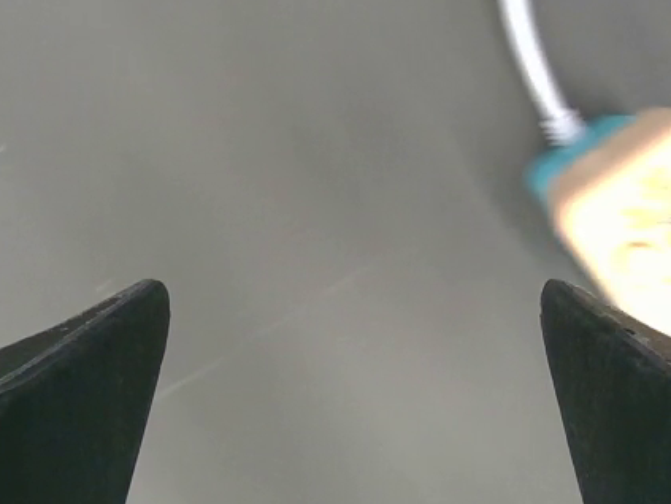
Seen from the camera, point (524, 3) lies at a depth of 250mm.
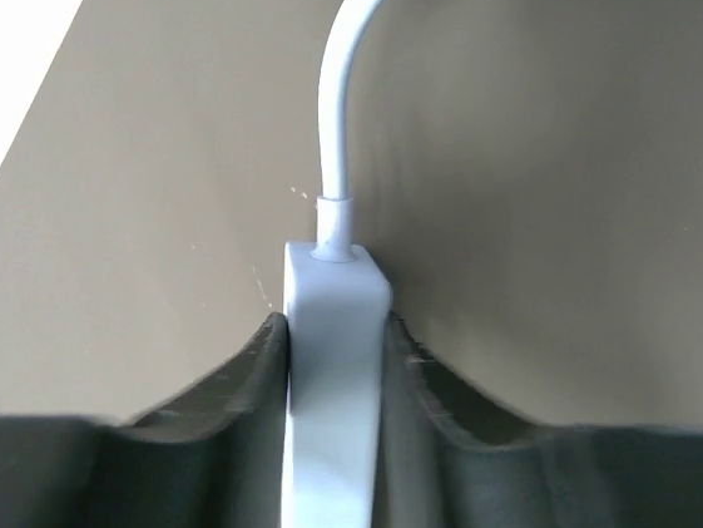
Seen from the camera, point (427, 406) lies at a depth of 80mm.
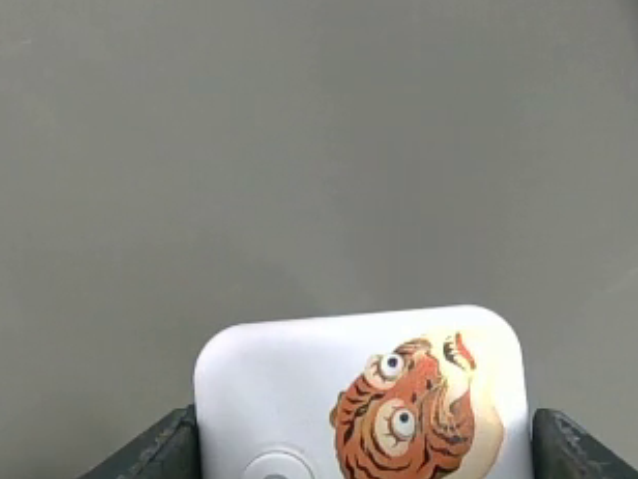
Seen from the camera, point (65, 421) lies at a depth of 281mm.
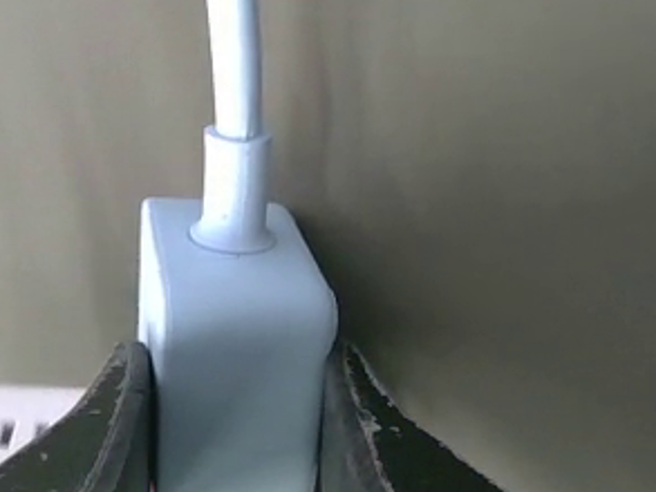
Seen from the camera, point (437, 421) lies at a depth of 147mm.
